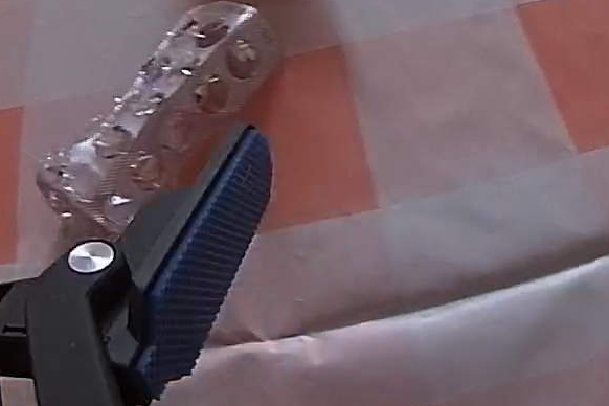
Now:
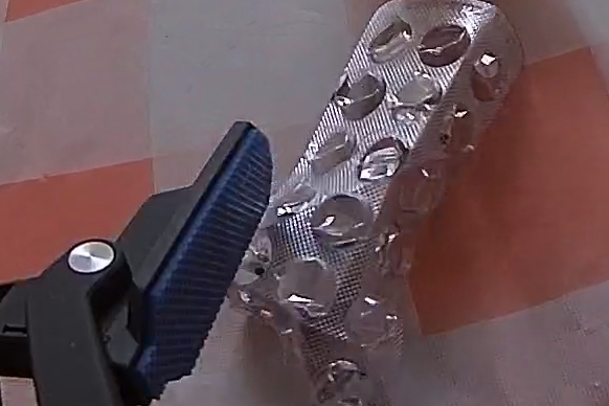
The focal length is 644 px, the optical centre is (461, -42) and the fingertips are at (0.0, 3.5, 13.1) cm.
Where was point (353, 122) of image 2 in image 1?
[146, 84]
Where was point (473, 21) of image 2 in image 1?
[235, 19]
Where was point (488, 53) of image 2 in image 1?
[244, 42]
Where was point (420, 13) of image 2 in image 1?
[207, 13]
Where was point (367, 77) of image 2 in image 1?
[163, 55]
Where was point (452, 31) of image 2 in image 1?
[220, 26]
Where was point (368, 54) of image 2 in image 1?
[171, 40]
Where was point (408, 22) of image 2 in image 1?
[197, 19]
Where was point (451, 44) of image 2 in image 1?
[216, 34]
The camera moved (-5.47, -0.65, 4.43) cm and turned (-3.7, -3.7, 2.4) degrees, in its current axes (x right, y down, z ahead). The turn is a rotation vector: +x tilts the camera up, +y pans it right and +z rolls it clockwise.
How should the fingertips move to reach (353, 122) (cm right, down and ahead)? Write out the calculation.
In image 1: (146, 84)
Lens distortion: too large to triangulate
Depth by eye ≈ 12.8 cm
Right of the camera ≈ -2.2 cm
Down from the camera ≈ 3.4 cm
Offset = (right, down, depth) − fingertips = (-2.2, 3.4, 12.8) − (0.0, 3.5, 13.1) = (-2.2, -0.1, -0.3) cm
If I closed now, would that point be between the fingertips? maybe
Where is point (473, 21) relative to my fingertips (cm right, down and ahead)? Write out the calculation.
In image 1: (235, 19)
Lens distortion: small
Without the rotation = (235, 19) rotated by (3.7, 3.7, -2.4) degrees = (283, -15)
Parallax in x = 283 − 473 = -190 px
Pixels from centre = 283 − 461 = -178 px
Depth = (focal length × move right − pixels from centre × move ahead) / parallax = (644 × (-5.47) − (-178) × 4.43) / (-190) = (-3522.68 − (-788.54)) / (-190) = -2734.14 / (-190) = 14.4 cm
Right of the camera = (x − centre x) × depth / focal length = (473 − 461) × 14.4 / 644 = 0.3 cm
Down from the camera = (y − centre y) × depth / focal length = (21 − (-42)) × 14.4 / 644 = 1.4 cm
Offset = (right, down, depth) − fingertips = (0.3, 1.4, 14.4) − (0.0, 3.5, 13.1) = (0.3, -2.1, 1.3) cm
If I closed now, would that point be between the fingertips? no
